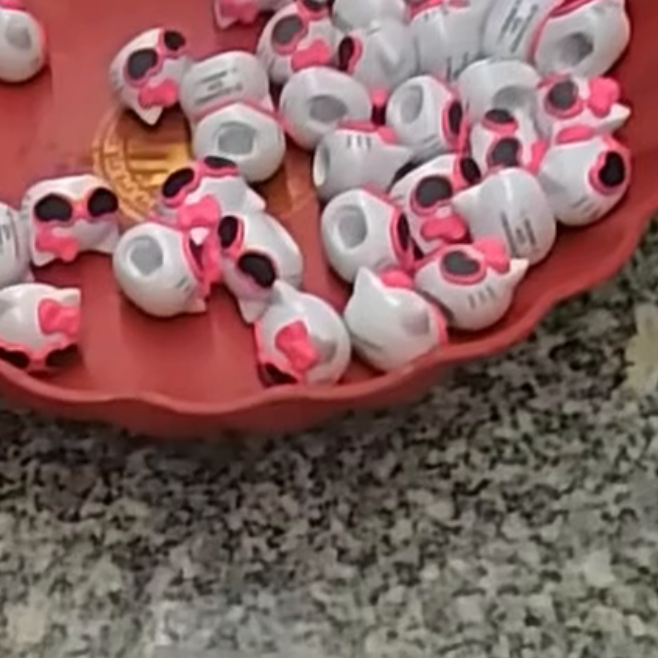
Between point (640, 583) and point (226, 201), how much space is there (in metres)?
0.14

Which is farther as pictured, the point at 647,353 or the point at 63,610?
the point at 647,353

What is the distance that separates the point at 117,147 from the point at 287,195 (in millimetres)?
55

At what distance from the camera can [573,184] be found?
318mm

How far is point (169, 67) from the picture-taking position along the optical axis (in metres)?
0.36

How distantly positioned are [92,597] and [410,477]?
0.08 m

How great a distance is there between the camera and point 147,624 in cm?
26.9

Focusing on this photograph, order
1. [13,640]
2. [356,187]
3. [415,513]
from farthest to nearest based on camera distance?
[356,187] → [415,513] → [13,640]

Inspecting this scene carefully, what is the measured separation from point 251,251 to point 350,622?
0.318ft

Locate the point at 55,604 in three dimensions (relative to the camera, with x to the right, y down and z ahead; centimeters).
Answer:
(-6.3, 6.4, 27.1)

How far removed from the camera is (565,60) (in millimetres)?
357

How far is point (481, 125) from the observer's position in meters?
0.34

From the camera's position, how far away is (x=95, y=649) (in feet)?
0.87

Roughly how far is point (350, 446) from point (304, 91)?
11.0 cm

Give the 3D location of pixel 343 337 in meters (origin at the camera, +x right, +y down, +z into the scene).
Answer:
(0.003, 0.002, 0.298)

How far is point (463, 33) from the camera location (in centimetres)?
36.5

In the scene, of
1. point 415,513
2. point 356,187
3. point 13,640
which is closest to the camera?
point 13,640

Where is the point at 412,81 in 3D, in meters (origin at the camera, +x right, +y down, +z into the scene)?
(0.022, -0.069, 0.353)

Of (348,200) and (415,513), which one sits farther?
(348,200)

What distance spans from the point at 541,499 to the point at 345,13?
0.17m

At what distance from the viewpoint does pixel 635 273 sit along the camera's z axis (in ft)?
1.11

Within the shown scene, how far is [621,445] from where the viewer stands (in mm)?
306

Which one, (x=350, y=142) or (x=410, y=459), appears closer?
(x=410, y=459)
